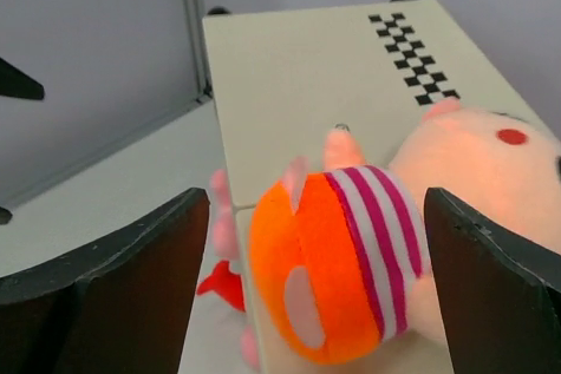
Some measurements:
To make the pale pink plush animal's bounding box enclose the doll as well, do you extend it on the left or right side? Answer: left
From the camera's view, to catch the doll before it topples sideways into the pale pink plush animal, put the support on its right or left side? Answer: right
